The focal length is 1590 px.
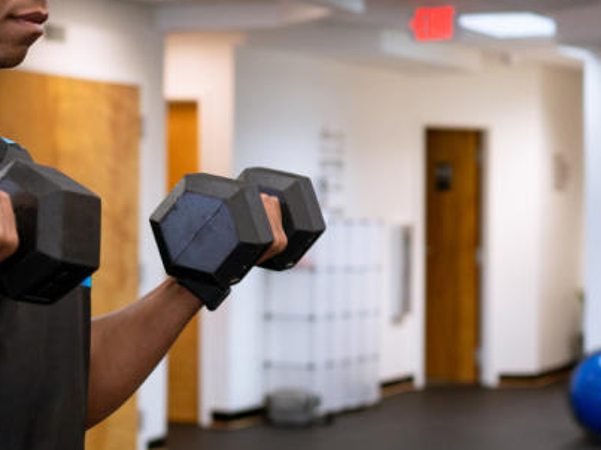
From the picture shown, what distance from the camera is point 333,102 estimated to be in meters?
12.0

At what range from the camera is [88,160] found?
8434 mm

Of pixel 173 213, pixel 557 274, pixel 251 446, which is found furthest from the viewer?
pixel 557 274

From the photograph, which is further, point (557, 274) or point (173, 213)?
point (557, 274)

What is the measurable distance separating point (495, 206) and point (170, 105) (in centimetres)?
384

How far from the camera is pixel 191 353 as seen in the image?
35.6 ft

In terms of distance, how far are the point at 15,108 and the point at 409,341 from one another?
636 centimetres

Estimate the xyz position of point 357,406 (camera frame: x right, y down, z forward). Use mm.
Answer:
(412, 1328, 11707)

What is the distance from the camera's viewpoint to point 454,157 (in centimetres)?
1392

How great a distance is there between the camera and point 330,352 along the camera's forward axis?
36.7ft

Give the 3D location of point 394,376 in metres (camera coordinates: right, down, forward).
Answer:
(0.77, 1.26, 13.28)

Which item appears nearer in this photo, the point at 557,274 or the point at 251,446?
the point at 251,446

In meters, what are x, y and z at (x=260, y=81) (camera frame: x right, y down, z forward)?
(-0.28, -0.98, 11.00)

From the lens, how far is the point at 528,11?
9881 millimetres

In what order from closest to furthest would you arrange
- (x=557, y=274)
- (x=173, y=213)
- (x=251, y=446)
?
(x=173, y=213) → (x=251, y=446) → (x=557, y=274)

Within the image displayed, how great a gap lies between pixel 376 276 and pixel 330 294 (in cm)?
80

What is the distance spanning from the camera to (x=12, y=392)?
1220 mm

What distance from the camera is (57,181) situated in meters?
1.06

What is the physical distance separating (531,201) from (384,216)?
59.9 inches

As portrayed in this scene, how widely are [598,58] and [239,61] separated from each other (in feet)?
7.72

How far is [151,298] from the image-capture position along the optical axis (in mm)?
1492

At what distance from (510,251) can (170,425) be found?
415cm
